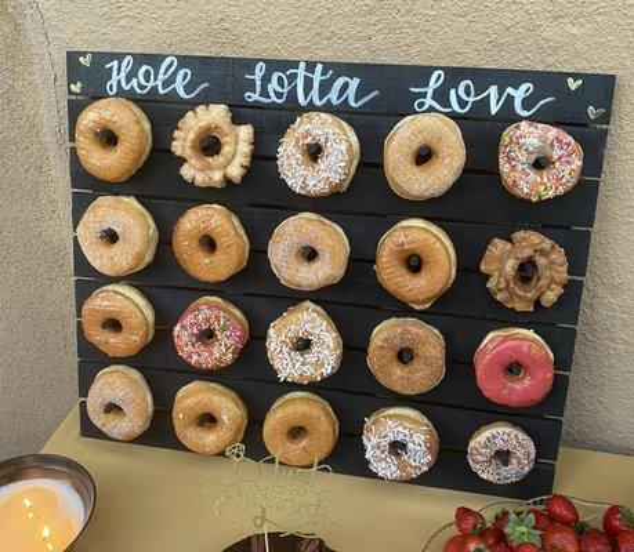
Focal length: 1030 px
**Check: the glazed donut near <525, 271> nearer than 22 inches to camera? Return a boolean.**
False

**I'd like to know the distance between the donut wall near <365, 225> and the glazed donut near <525, 271>.**
7.0 inches.

**How far is the coconut-topped donut near <318, 155> from me, looking through this camera?**
43.2 inches.

**Under 20 inches from the camera, the point at <358, 229>? Return a boolean.**
False

**The sprinkle-topped donut near <539, 160> — depth?**
41.6 inches.

